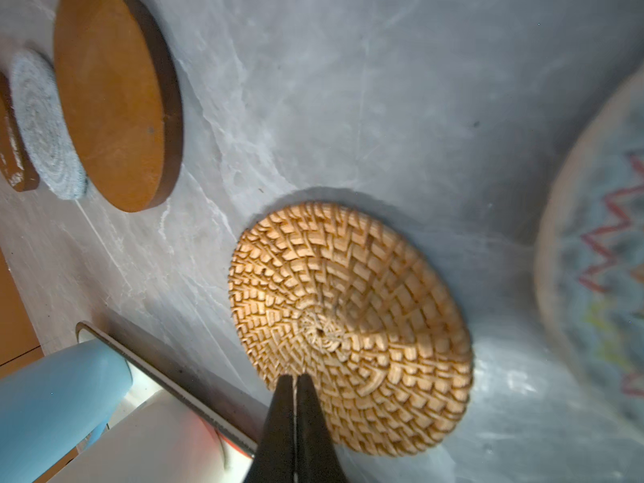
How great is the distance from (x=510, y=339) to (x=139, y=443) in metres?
0.213

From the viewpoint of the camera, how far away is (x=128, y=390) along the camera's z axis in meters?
0.267

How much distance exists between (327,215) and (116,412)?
0.396 metres

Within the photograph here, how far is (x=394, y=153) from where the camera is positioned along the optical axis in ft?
0.280

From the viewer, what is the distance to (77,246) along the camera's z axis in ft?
0.810

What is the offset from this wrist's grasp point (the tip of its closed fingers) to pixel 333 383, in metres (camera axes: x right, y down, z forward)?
(0.014, 0.010, 0.026)

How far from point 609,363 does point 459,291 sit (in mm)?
33

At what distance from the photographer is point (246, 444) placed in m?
0.155

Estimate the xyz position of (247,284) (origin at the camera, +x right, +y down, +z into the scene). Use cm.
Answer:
(-3.7, 1.9, 12.9)

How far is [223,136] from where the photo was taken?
11.4cm

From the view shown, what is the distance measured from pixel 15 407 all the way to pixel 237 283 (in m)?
0.221

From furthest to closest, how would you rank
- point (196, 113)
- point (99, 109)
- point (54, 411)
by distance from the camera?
point (54, 411), point (99, 109), point (196, 113)

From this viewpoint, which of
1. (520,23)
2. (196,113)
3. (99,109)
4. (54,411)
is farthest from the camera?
(54,411)

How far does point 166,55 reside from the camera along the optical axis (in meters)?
0.113

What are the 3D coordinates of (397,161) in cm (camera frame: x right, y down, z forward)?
(2.3, -2.3, 8.6)

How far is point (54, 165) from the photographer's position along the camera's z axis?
0.202 m

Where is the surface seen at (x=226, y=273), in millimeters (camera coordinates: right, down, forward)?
(-53, 16, 144)

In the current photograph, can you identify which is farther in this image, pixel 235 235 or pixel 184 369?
pixel 184 369

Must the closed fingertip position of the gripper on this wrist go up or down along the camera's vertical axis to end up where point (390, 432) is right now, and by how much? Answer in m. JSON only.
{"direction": "down", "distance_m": 0.024}

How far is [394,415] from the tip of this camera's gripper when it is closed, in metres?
0.043

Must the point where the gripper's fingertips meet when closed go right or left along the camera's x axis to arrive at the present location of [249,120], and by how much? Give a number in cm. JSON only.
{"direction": "left", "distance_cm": 2.0}

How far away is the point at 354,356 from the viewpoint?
0.367ft

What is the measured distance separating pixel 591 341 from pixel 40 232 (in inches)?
18.29

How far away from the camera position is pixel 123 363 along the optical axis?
0.836 feet

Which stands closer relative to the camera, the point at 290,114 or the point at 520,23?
the point at 520,23

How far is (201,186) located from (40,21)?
17.4 centimetres

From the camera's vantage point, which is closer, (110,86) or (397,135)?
(397,135)
